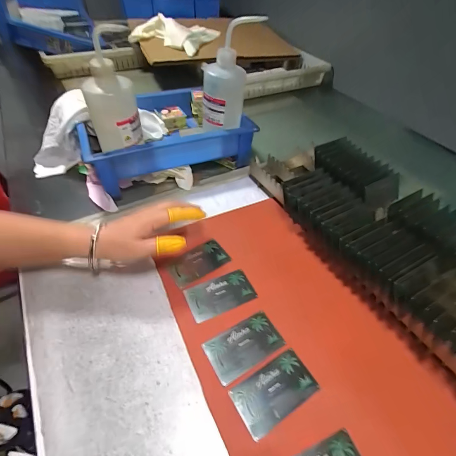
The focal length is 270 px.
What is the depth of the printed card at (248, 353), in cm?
31.5
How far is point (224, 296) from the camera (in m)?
0.36
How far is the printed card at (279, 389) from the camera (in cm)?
28.6
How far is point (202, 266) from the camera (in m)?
0.39
